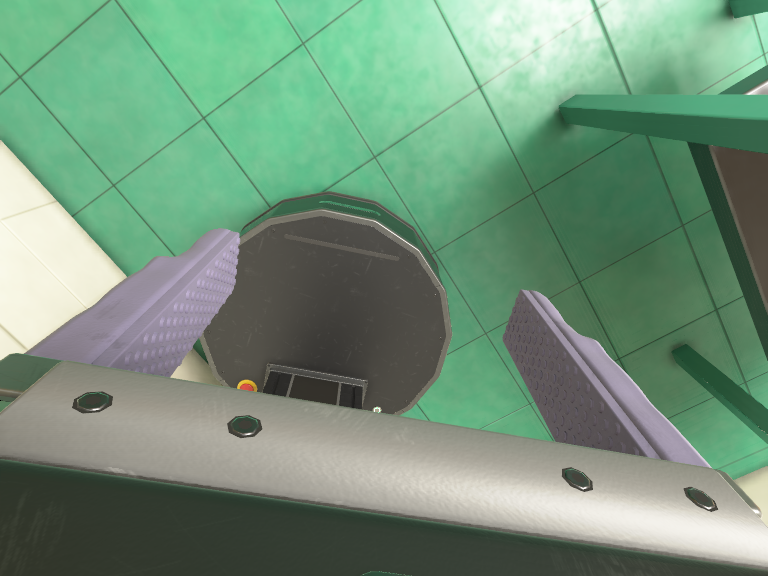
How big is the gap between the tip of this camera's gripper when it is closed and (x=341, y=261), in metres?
0.84

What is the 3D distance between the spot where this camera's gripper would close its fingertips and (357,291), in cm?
85.9

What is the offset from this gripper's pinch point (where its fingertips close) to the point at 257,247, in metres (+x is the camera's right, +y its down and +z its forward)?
(-0.269, -0.087, 0.814)

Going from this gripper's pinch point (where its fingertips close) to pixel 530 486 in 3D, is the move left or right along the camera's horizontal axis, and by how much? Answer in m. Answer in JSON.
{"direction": "right", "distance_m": 0.024}

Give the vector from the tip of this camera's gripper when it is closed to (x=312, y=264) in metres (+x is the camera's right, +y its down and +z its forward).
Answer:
(-0.154, -0.052, 0.831)

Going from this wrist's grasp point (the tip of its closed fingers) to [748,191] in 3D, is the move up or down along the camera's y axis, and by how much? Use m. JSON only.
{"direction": "up", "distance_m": 0.154}

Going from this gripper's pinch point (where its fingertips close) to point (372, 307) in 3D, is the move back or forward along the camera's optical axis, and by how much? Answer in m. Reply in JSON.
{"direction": "forward", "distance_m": 0.873}

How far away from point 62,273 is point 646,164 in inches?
57.42

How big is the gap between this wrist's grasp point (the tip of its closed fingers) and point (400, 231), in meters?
0.88

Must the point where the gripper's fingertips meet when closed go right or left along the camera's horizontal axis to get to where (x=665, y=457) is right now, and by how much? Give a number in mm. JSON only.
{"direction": "right", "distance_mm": 63}

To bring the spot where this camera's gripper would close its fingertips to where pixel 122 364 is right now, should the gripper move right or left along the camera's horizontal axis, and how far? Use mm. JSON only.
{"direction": "left", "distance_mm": 51}

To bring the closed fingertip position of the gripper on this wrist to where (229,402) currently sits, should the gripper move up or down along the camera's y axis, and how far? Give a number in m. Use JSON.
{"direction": "down", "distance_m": 0.017}

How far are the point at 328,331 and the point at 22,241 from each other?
0.71 meters

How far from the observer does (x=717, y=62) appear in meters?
1.10

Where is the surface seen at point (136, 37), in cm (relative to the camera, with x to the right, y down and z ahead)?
(-56.5, -57.2, 106.4)

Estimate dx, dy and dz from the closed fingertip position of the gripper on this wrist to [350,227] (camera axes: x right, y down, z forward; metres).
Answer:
(-0.069, -0.128, 0.801)

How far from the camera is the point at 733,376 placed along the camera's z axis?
1.45 metres

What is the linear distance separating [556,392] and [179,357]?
0.11 m

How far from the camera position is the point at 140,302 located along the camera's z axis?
0.11 metres

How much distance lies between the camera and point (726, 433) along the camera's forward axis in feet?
5.03
